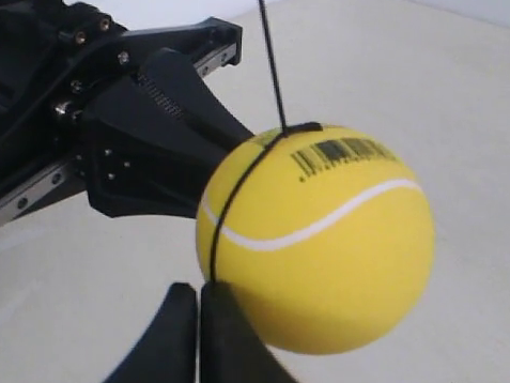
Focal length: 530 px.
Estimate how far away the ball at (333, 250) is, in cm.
11.4
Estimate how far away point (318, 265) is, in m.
0.107
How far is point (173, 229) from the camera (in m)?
0.461
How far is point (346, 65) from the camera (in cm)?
66.4
